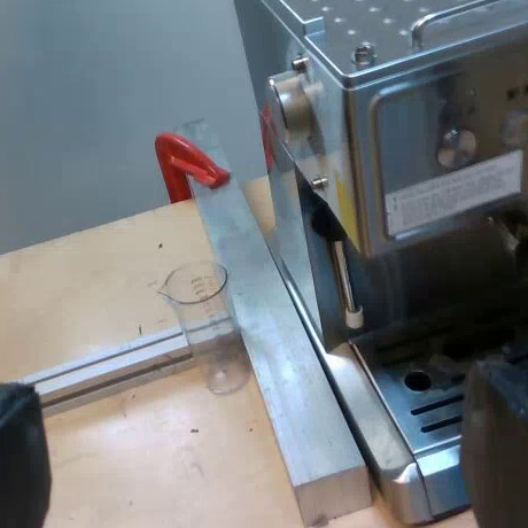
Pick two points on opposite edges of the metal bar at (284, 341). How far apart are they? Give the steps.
Physical size ~ 4.9 cm
Opposite edges: (248, 354), (306, 335)
Size in pixels = sqrt((306 - 248)**2 + (354 - 335)**2) = 61 px
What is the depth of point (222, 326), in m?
0.557
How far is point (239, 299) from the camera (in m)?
0.616
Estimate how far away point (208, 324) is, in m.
0.548
